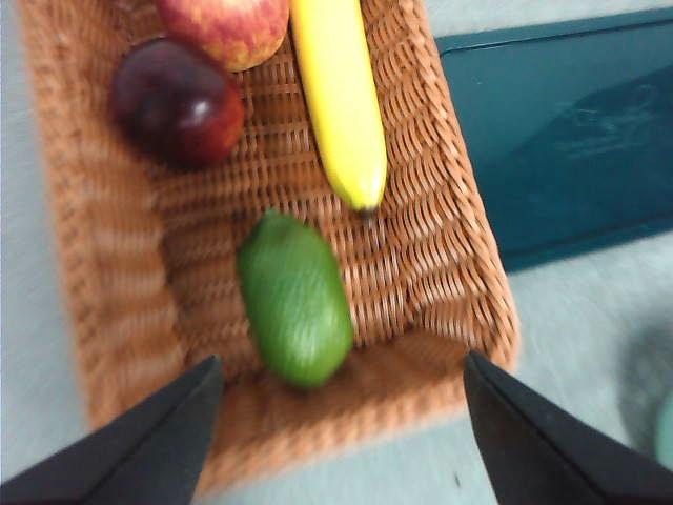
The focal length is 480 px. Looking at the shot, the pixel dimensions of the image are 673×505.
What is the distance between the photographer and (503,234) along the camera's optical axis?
1.019 feet

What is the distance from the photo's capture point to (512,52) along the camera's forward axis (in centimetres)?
33.8

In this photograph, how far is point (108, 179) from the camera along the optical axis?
0.233 m

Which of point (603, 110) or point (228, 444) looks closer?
point (228, 444)

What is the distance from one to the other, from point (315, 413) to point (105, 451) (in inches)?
5.75

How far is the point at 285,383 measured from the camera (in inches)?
9.81

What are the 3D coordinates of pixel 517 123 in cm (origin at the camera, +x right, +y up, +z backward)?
(11.9, 8.9, -32.9)

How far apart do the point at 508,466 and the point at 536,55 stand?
1.063 feet

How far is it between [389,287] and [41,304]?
19.2 cm

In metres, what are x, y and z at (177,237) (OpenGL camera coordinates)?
(-0.093, 0.009, -0.266)

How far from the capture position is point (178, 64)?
0.721ft

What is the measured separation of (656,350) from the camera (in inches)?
12.53

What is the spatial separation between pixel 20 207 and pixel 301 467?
0.211m

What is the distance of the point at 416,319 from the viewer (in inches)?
11.04

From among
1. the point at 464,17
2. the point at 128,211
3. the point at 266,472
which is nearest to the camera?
the point at 266,472

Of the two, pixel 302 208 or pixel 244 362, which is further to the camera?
pixel 302 208

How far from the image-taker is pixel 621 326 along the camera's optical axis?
0.317m

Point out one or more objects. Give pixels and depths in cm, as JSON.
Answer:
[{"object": "apple", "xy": [227, 22], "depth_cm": 23.4}, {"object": "banana", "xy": [339, 95], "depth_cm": 25.8}, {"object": "dark red-purple fruit", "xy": [172, 101], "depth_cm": 22.0}, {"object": "avocado", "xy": [294, 299], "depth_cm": 21.7}]
